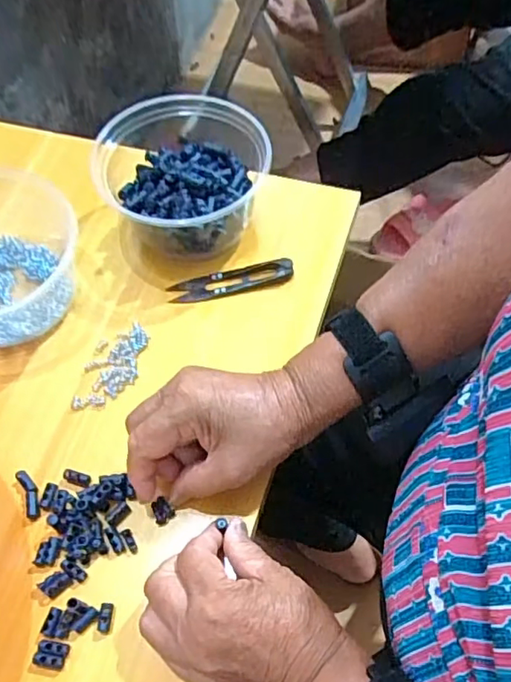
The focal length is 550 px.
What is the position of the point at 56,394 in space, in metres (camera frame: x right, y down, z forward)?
(-0.149, 0.052, 0.441)

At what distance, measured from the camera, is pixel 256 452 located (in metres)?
0.343

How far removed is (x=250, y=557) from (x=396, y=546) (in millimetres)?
92

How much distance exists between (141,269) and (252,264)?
92 mm

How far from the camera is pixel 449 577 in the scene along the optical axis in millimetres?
239

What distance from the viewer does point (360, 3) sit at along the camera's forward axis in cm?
143.6

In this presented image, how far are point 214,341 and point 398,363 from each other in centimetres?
17.2

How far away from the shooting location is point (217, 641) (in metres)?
0.272

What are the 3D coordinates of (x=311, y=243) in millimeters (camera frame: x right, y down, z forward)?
(50, -66, 519)

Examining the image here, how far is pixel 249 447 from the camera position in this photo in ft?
1.123

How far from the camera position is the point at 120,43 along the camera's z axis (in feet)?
4.112

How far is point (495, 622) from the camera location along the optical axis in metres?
0.194

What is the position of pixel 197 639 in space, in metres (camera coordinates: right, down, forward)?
(-0.033, 0.166, 0.274)

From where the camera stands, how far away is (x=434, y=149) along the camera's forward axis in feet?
3.418

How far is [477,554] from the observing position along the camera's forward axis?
219 mm

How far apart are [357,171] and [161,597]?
90.5 centimetres
